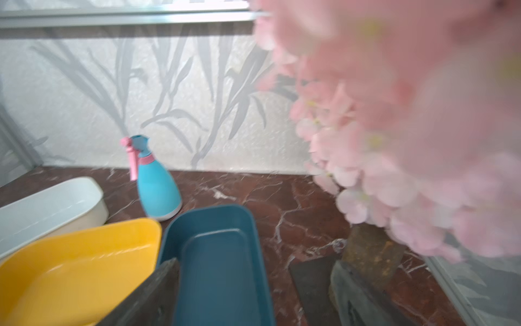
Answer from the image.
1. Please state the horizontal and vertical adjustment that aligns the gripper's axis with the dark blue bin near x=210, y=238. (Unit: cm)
9.4 left, 21.3 down
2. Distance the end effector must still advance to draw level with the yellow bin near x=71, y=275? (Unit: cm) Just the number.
14.6
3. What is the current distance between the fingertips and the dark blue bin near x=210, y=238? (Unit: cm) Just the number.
31.8
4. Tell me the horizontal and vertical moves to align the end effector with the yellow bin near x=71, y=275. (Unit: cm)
33.3 left, 22.7 down
